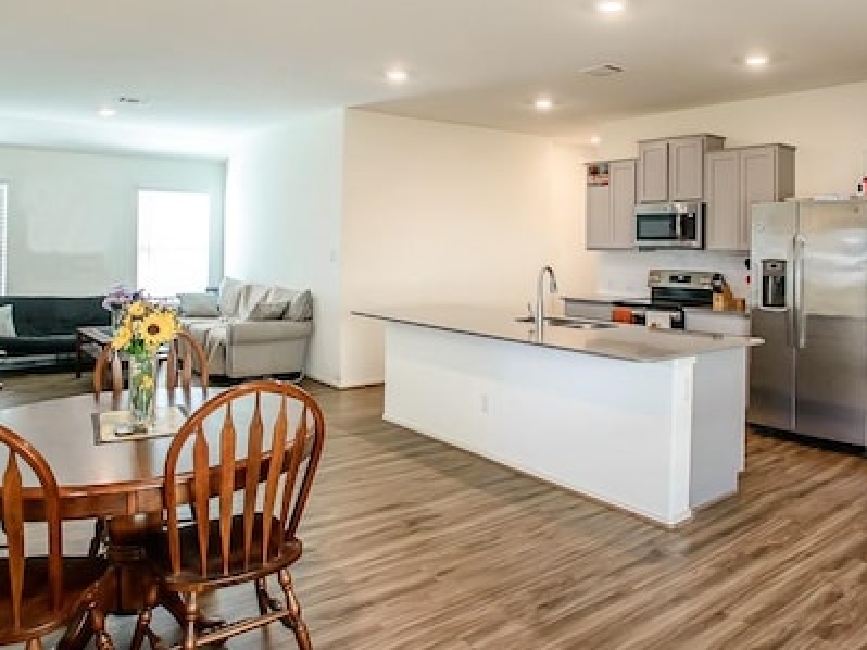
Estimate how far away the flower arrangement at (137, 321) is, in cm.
260.9
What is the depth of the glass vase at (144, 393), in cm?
259.8
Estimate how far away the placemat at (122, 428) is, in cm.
261.9
